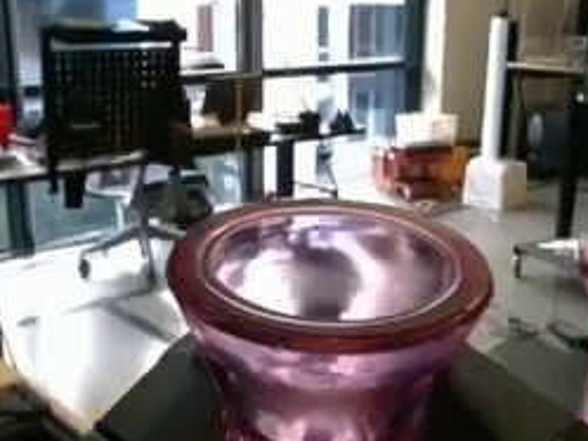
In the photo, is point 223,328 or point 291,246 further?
point 291,246

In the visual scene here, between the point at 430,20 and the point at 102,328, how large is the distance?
11.178 ft

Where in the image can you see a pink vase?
(324, 312)

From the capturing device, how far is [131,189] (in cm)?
351.3

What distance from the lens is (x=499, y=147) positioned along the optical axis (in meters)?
4.98

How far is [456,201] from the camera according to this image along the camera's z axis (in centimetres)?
490.3

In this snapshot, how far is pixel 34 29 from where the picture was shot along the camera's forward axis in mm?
3572

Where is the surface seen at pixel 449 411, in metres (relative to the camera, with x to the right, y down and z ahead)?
(0.016, 0.020, 0.081)

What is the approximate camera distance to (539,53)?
347.4 cm

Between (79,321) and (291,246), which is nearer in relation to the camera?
(291,246)

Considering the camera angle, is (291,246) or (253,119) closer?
(291,246)

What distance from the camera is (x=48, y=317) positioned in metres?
3.08

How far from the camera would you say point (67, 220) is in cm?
367.9

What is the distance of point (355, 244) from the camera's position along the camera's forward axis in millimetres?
103

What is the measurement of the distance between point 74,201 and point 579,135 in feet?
7.66

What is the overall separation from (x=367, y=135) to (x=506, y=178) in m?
1.05

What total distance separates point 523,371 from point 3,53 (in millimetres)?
2643

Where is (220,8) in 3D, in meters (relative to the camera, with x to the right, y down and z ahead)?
(-0.420, -1.193, 4.301)
